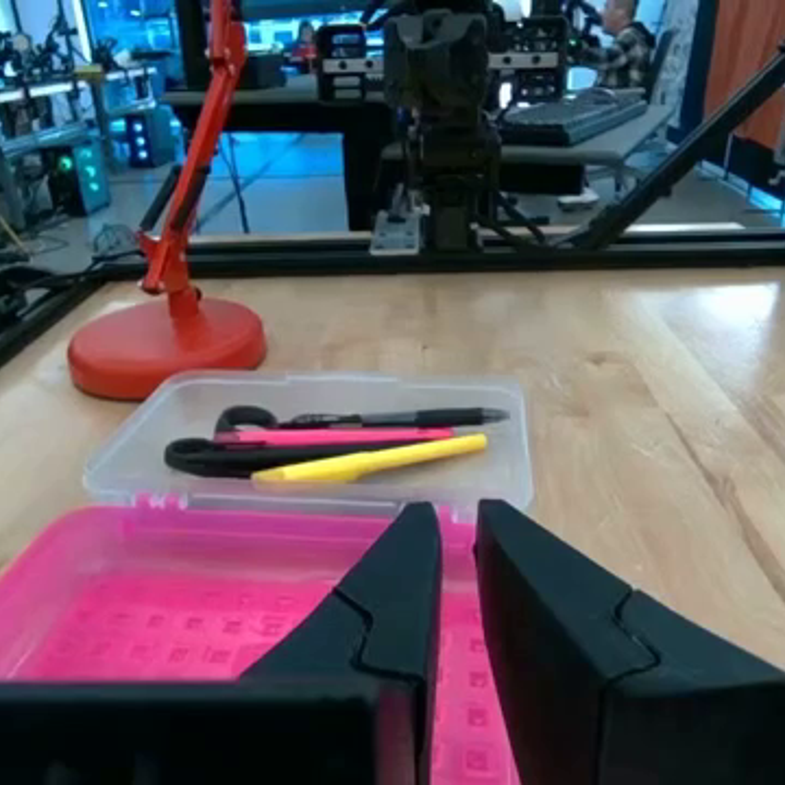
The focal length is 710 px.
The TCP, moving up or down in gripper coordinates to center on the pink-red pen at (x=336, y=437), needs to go 11 cm down.
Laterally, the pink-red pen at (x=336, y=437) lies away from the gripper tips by 4 cm to the left.
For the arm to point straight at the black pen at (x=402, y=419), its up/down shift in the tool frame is 10 cm down.
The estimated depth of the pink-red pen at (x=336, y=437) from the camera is 41 cm.
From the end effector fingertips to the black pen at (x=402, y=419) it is 32 cm.
